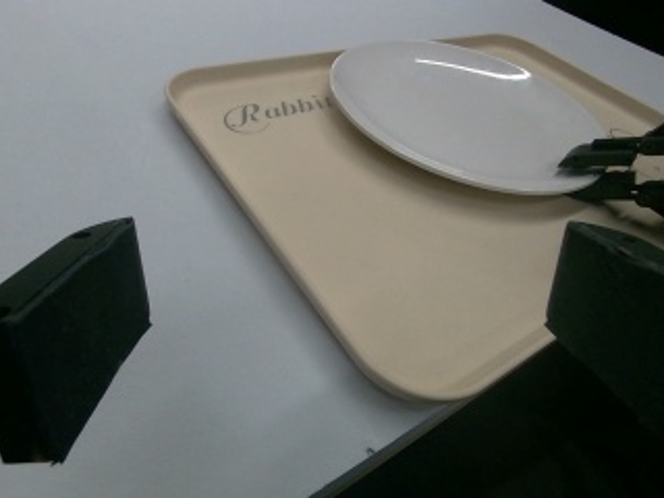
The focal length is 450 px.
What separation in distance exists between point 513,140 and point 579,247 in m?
0.271

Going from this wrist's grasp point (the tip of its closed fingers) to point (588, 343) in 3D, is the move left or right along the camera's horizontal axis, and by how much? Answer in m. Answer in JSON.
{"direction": "right", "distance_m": 0.043}

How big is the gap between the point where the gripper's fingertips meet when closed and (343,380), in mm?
83

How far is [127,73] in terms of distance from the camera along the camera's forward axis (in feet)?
1.024

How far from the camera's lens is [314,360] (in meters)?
0.182

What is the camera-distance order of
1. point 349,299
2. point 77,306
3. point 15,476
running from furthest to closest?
point 349,299, point 15,476, point 77,306

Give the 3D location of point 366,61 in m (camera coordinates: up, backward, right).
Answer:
(0.151, -0.363, 0.027)

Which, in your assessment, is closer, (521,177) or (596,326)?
(596,326)

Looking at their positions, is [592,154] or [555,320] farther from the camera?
[592,154]

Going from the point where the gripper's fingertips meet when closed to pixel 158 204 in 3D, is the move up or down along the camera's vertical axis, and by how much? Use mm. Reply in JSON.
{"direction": "up", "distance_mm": 25}

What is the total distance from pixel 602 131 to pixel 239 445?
1.135ft

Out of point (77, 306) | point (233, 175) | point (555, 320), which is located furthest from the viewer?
point (233, 175)

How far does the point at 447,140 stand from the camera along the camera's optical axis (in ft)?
1.040

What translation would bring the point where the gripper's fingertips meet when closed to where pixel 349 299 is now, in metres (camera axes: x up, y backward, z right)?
(-0.021, -0.094, 0.002)

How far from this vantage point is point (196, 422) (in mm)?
156

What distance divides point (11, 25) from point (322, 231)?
0.303 m

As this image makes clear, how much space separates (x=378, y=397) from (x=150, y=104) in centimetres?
23.4

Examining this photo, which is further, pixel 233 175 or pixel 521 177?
pixel 521 177

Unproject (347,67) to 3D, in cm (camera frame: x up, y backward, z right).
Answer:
(13.9, -34.5, 1.2)

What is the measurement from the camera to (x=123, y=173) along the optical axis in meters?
0.240

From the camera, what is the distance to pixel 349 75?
0.346 meters

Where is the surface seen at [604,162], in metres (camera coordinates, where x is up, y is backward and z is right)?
(0.055, -0.291, 0.173)

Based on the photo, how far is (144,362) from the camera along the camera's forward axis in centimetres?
16.8

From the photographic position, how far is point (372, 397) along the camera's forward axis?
17.6cm

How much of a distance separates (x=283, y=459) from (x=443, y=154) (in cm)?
22.1

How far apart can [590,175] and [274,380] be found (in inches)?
9.75

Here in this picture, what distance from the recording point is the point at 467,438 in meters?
0.176
